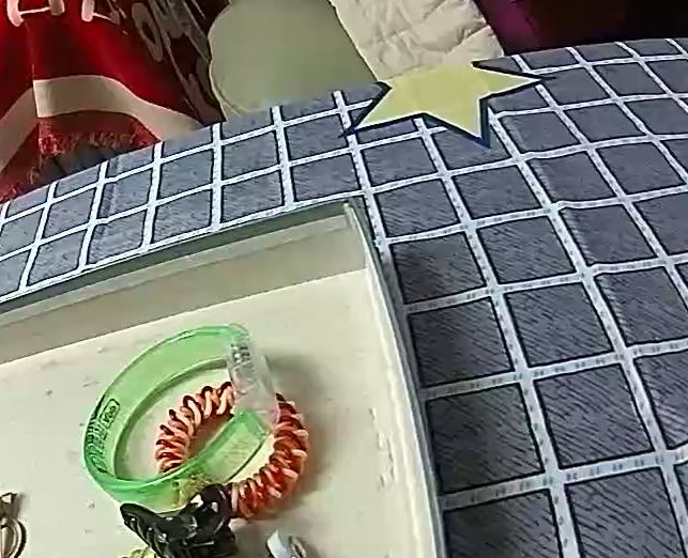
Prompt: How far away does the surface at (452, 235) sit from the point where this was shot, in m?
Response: Close to 0.289 m.

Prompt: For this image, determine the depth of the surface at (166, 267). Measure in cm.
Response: 27.1 cm or so.

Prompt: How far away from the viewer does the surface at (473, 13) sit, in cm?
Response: The camera is 55.1 cm from the surface at (473, 13).

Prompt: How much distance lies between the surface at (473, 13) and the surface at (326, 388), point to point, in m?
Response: My estimate is 0.440 m.

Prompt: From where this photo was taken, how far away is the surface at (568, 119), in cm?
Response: That's 34.2 cm.

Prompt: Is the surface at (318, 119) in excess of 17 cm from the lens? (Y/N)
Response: Y

